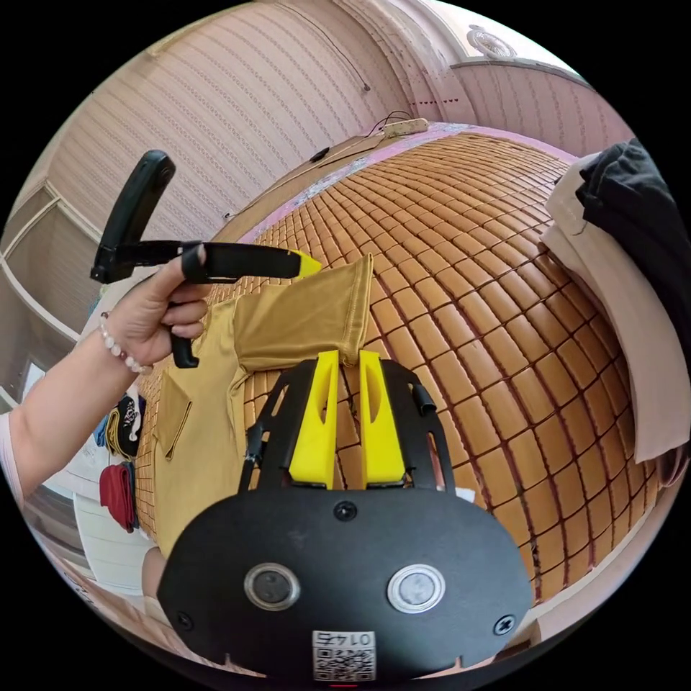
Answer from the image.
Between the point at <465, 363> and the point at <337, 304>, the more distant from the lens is the point at <337, 304>.
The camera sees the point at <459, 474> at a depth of 11.7 cm.
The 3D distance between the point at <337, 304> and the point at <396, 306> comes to 7.6 cm.
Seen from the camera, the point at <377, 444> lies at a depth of 6.7 cm.
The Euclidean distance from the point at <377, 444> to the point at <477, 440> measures 10.5 cm.
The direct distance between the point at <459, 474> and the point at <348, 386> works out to 12.2 cm.
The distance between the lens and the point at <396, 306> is 20.5 cm.
